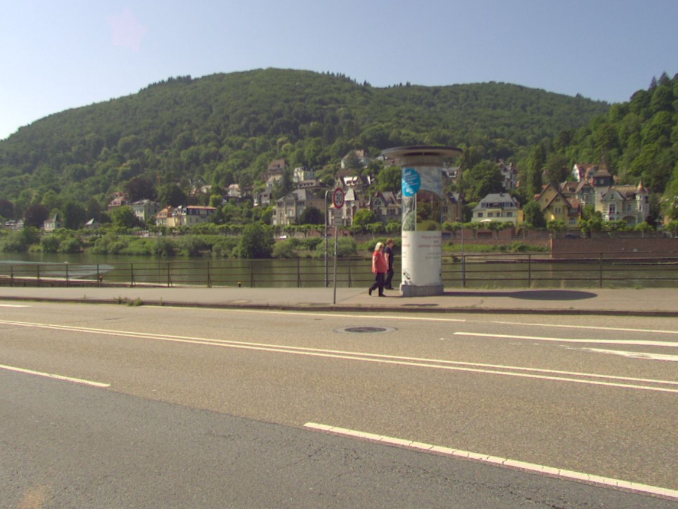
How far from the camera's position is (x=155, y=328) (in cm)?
1247

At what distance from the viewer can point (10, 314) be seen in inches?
655

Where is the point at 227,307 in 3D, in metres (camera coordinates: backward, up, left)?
(-17.27, -1.53, 3.32)

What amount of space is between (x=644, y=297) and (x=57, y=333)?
1393cm

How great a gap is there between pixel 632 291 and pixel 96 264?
20.6 meters

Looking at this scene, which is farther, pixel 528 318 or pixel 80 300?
pixel 80 300

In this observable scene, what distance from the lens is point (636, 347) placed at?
371 inches

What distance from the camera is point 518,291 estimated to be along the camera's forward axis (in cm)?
1770

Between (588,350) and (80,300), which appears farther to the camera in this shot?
(80,300)

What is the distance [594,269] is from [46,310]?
17.0m

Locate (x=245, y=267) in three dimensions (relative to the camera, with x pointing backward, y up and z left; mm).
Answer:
(-22607, -476, 3605)

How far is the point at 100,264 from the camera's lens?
25.4m

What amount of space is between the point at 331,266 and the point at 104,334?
10.6m

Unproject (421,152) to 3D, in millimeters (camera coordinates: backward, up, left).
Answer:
(-17702, 2940, -2447)

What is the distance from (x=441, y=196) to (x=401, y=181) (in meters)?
1.27

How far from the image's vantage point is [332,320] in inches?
543

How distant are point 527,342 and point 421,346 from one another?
70.8 inches

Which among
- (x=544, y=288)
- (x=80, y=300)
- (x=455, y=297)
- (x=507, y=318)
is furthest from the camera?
(x=80, y=300)

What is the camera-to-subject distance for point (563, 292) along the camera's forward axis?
1699 cm

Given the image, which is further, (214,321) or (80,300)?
(80,300)

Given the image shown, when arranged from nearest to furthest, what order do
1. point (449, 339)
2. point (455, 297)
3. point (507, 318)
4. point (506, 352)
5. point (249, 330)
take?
point (506, 352) → point (449, 339) → point (249, 330) → point (507, 318) → point (455, 297)

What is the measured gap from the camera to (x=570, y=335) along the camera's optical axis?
10748mm

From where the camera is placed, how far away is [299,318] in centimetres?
1441
